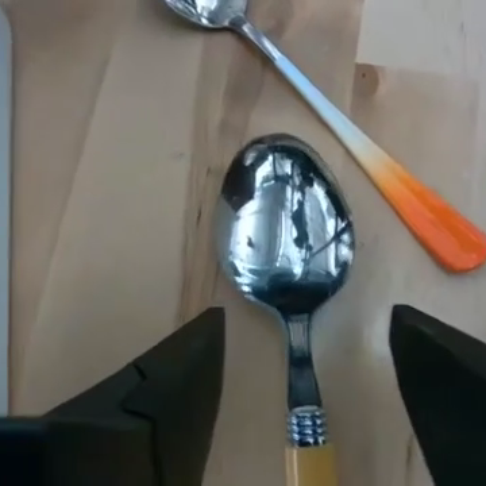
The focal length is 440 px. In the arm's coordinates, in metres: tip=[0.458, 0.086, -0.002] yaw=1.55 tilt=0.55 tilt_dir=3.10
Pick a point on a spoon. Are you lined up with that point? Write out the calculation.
Spoon: pixel (285, 242)
Spot straight below the gripper: (310, 323)
Offset right in the picture ≈ -0.006 m
Offset up in the picture ≈ 0.019 m
Picture right, in the arm's axes = (cos(yaw), sin(yaw)) = (cos(1.55), sin(1.55)) = (0.021, 1.000)
Picture up, in the arm's axes = (-sin(yaw), cos(yaw)) = (-1.000, 0.021)
Move = offset right * picture right + offset up * picture up = -0.006 * (0.021, 1.000) + 0.019 * (-1.000, 0.021) = (-0.019, -0.006) m
Target = tip + move = (0.458, 0.086) + (-0.019, -0.006) = (0.439, 0.080) m
Distance to move = sqrt((-0.019)^2 + (-0.006)^2) = 0.01992 m
Lined up (within 0.02 m)? 0.01992 < 0.02, so yes
